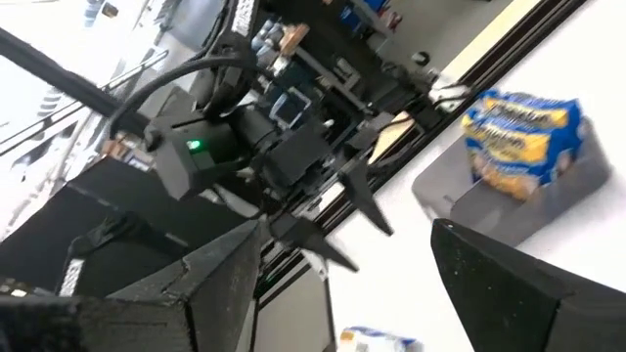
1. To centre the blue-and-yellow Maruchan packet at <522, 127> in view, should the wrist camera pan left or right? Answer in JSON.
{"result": "right"}
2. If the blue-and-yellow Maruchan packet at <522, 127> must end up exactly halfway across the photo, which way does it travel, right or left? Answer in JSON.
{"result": "left"}
